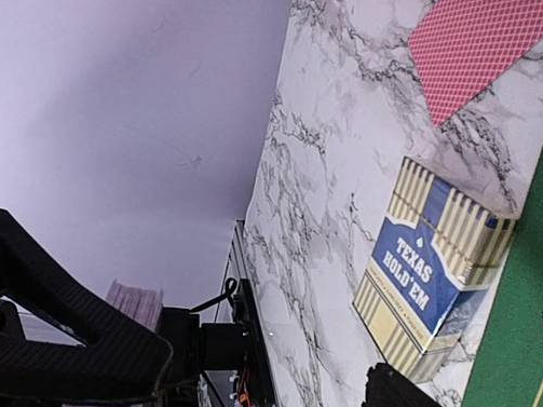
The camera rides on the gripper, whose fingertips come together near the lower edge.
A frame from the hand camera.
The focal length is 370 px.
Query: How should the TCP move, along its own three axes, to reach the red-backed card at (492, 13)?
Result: 0.122 m to the right; 0.112 m up; 0.081 m forward
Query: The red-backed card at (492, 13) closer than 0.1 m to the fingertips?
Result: No
